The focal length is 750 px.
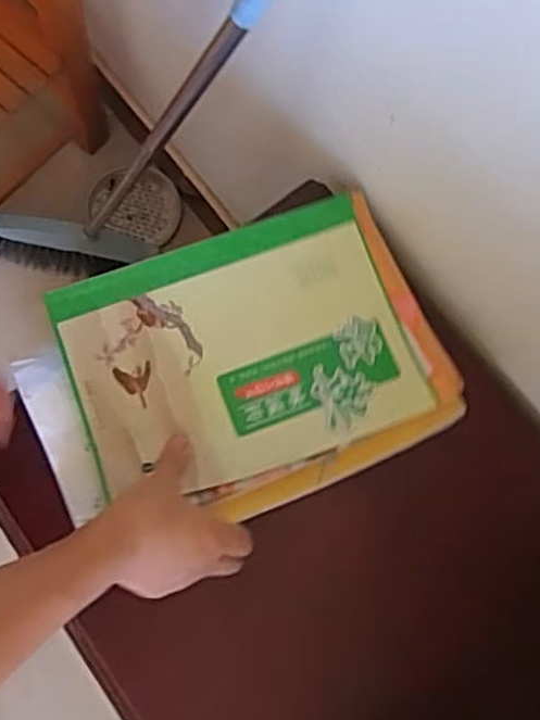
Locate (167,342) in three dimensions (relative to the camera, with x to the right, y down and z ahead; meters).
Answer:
(-0.082, -0.015, 0.595)

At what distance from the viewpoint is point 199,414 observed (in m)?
0.59

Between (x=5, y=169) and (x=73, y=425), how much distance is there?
667 millimetres

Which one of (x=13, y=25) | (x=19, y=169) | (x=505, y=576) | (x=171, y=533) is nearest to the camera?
(x=171, y=533)

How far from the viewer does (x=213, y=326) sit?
602 millimetres

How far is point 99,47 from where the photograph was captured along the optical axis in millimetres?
1019

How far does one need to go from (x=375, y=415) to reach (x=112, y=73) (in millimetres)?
717

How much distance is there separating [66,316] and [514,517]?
0.41 meters

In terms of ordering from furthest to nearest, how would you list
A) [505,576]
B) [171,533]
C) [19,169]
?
[19,169], [505,576], [171,533]

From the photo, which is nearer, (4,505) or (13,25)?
(4,505)

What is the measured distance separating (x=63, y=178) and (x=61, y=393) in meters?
0.68

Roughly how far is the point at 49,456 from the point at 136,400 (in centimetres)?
8.1

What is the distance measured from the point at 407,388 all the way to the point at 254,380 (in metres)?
0.12

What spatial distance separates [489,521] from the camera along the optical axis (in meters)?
0.69

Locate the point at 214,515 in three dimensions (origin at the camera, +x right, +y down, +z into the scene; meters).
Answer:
(-0.040, 0.106, 0.548)

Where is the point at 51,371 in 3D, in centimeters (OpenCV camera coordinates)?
(-17.3, 0.8, 58.9)

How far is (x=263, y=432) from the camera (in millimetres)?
590

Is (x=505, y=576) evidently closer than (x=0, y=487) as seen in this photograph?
No

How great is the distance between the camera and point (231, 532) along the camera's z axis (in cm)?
54.5

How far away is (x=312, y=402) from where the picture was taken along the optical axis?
601 mm

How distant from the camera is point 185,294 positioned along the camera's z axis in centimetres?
59.7

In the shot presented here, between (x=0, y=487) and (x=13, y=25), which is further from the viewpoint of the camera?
(x=13, y=25)

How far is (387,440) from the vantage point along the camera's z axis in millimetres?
595
